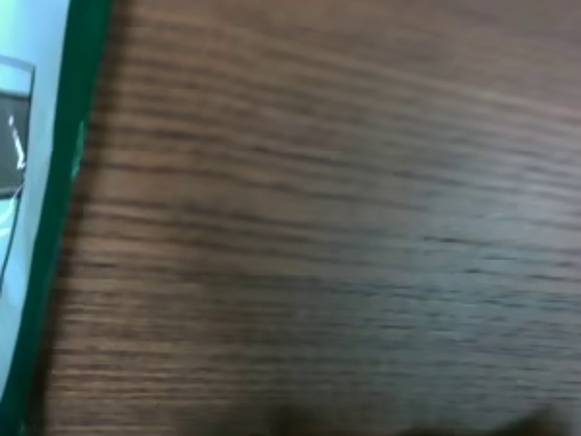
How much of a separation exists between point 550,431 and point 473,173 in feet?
0.22

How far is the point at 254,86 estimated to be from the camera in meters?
0.11

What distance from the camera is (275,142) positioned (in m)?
0.11

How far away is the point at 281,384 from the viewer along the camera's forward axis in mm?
122

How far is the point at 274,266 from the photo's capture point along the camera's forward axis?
117mm

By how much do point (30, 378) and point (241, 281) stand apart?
0.04 metres

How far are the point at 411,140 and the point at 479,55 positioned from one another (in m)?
0.02

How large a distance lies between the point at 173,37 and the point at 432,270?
0.07 m

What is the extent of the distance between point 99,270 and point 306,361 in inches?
1.76

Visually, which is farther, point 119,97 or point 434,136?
point 434,136

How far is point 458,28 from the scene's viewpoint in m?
0.13

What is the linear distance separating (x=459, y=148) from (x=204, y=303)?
59 mm

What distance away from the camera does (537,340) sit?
0.15m

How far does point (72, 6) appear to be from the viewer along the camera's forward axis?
85 millimetres

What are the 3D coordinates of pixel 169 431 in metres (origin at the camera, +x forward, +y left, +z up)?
(0.113, 0.023, -0.040)

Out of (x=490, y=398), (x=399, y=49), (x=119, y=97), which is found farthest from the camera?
(x=490, y=398)

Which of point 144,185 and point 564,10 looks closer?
point 144,185

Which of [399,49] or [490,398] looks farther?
[490,398]

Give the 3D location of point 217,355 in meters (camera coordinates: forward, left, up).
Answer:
(0.115, 0.014, -0.026)

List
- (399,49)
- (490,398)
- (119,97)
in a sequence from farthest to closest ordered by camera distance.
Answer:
(490,398)
(399,49)
(119,97)

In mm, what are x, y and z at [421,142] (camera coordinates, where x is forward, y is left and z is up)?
(126, -25, 14)

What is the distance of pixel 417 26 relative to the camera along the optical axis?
122 mm

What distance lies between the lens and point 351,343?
127mm
